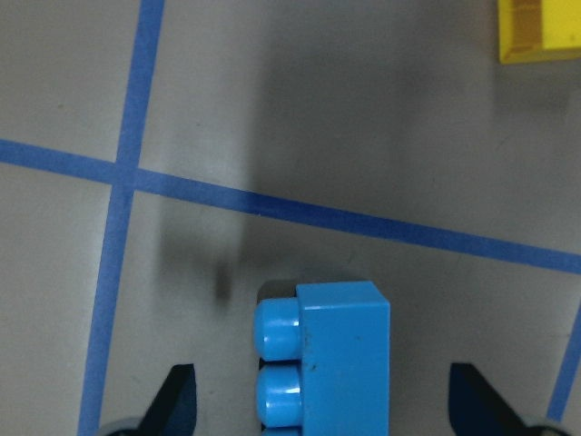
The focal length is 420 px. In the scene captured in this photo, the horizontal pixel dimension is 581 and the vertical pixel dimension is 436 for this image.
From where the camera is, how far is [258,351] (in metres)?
0.186

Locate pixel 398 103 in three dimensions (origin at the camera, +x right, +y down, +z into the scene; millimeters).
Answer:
(49, -53, 193)

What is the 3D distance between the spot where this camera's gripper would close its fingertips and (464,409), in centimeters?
5.0

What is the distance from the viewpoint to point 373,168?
0.644ft

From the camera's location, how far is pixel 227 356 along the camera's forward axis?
0.673ft

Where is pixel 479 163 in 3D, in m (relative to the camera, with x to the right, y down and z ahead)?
(0.089, -0.027, 0.200)

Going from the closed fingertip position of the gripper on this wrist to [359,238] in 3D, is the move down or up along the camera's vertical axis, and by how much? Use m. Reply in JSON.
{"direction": "up", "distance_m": 0.049}

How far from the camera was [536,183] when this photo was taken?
8.05 inches

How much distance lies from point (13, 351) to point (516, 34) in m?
0.267

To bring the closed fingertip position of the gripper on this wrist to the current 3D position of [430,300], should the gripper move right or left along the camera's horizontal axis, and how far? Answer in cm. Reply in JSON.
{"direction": "right", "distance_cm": 5.6}

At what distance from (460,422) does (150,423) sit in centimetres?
9.6

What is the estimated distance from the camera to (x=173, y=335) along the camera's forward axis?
0.660 ft

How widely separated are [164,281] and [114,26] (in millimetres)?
113

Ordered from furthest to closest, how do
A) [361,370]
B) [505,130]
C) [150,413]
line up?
[505,130] → [361,370] → [150,413]

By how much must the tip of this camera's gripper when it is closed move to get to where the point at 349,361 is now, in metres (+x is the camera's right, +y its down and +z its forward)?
(0.012, 0.002, 0.018)

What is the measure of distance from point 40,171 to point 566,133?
0.801 ft

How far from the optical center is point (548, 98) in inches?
7.82

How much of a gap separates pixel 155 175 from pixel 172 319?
68 millimetres

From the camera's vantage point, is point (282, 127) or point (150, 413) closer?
point (150, 413)

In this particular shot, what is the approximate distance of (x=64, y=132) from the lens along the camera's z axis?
7.19 inches

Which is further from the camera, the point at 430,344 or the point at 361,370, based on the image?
the point at 430,344

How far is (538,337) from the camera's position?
0.715 ft

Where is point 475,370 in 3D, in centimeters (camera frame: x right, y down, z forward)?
(6.0, 4.9, 13.7)

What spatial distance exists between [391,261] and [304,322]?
0.187 ft

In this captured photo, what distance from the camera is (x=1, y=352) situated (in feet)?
0.640

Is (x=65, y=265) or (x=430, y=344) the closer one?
(x=65, y=265)

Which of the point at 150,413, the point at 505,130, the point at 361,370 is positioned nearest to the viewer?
the point at 150,413
